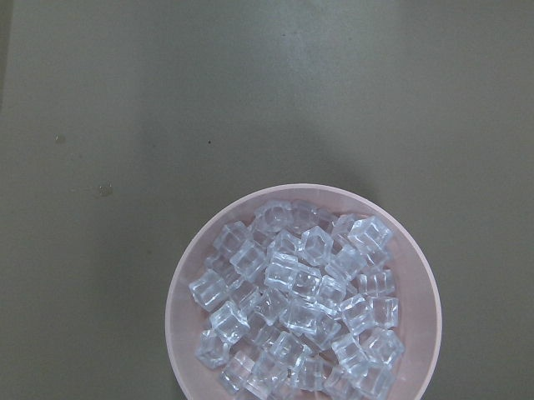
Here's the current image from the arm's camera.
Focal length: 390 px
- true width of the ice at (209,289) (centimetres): 2.7
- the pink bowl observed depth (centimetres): 30.1
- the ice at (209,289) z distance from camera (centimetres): 31.3
